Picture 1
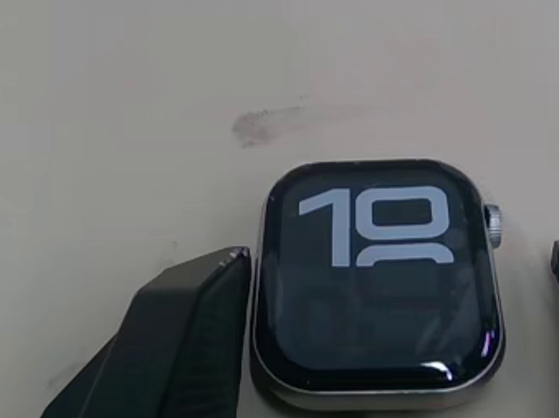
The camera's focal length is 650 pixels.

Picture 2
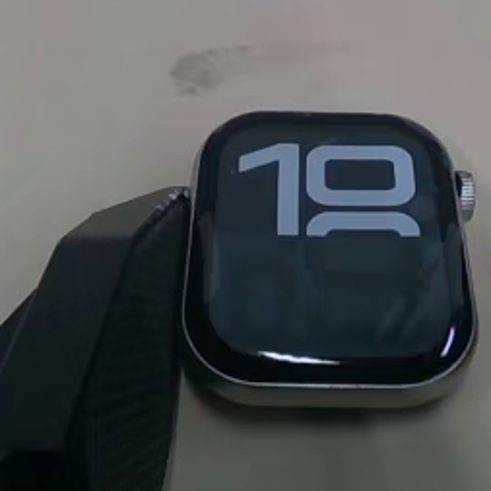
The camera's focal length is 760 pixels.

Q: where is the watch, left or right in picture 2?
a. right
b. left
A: a
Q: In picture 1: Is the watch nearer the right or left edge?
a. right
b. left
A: a
